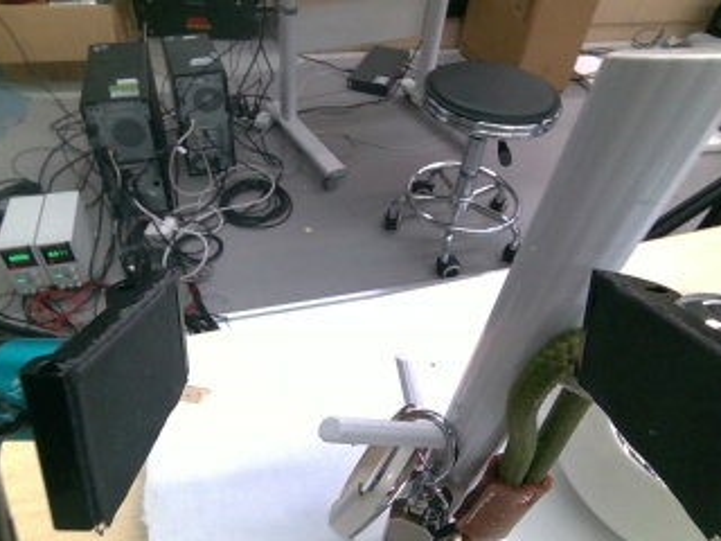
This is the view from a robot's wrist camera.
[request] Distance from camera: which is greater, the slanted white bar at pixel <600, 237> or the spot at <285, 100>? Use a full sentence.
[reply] Of the two, the slanted white bar at pixel <600, 237> and the spot at <285, 100>, the farther is the spot at <285, 100>.
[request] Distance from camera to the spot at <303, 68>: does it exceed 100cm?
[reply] Yep.
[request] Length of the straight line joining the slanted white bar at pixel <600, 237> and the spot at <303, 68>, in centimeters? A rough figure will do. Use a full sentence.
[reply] A straight line from the slanted white bar at pixel <600, 237> to the spot at <303, 68> would be 236cm long.
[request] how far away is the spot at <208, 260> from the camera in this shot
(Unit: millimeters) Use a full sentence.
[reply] From the viewpoint of this photo, the spot at <208, 260> is 1297mm away.
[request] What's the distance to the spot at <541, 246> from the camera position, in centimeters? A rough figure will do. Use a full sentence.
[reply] The z-distance from the camera to the spot at <541, 246> is 10cm.
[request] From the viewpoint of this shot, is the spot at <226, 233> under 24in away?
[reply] Nope.
